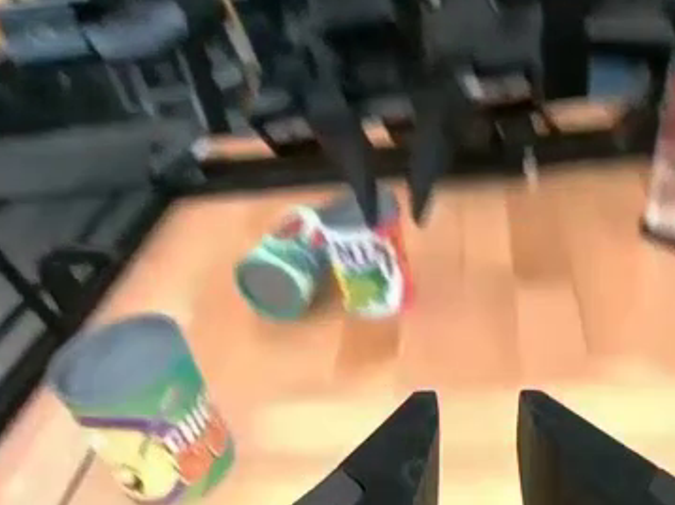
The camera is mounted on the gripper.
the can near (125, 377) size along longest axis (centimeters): 10.2
